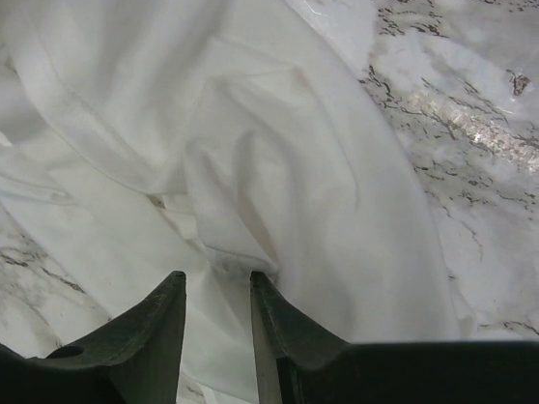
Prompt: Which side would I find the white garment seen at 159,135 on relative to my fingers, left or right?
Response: left

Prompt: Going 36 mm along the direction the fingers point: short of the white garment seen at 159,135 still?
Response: yes

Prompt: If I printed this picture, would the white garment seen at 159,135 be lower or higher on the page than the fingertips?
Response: higher

